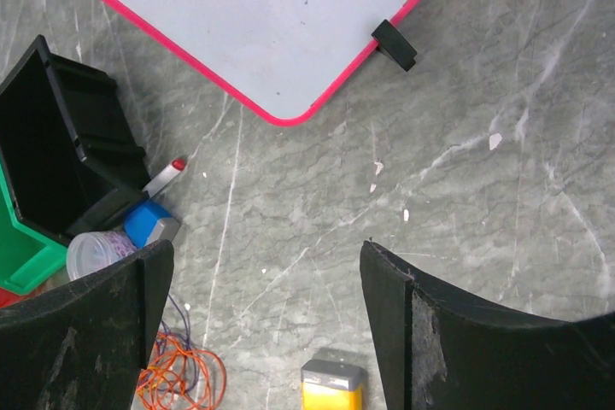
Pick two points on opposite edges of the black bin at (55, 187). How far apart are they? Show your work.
Real size ≈ 13.2 cm
Edge pixels: (0, 160), (123, 113)
Size in the image = √((123 - 0)² + (160 - 113)²) = 132 px
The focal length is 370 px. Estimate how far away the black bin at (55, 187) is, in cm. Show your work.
Depth = focal length · real size / size in the image = 370 · 13.2 / 132 = 37.0 cm
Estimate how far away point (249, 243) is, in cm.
33.2
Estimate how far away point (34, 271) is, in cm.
42.0
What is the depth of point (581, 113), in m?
0.222
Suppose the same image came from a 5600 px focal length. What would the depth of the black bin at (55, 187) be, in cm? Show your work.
Depth = focal length · real size / size in the image = 5600 · 13.2 / 132 = 560.0 cm
